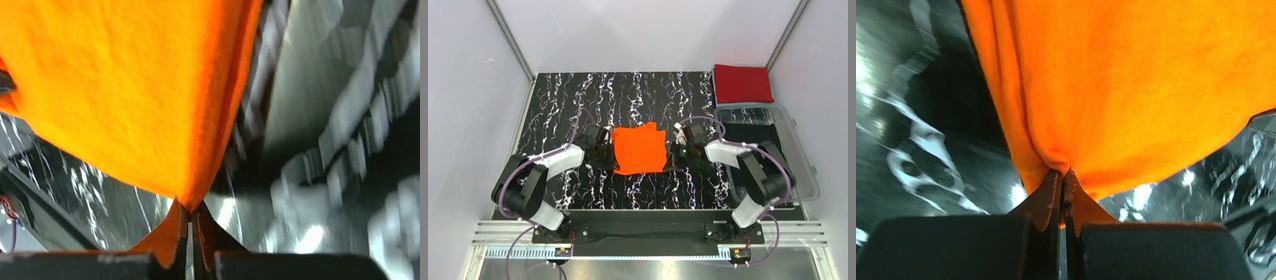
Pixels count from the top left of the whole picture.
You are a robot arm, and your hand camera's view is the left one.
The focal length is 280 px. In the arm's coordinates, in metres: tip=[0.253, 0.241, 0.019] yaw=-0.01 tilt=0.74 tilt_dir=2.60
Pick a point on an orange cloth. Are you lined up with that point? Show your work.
Orange cloth: at (125, 92)
Going straight down, the gripper lands at: (204, 192)
Gap right in the picture: about -0.046 m
Gap up in the picture: about 0.051 m
Picture right, in the arm's axes = (cos(yaw), sin(yaw)) = (cos(-0.01), sin(-0.01)) = (1.000, -0.010)
Picture up, in the arm's axes = (-sin(yaw), cos(yaw)) = (0.010, 1.000)
Move = gap right * picture right + gap up * picture up = -0.046 * (1.000, -0.010) + 0.051 * (0.010, 1.000) = (-0.045, 0.051) m
New position = tip + move = (0.253, 0.241) + (-0.045, 0.051) = (0.208, 0.292) m
Length of the move = sqrt((-0.045)^2 + 0.051^2) = 0.068 m
Lined up (within 0.02 m)? 0.068 >= 0.02, so no
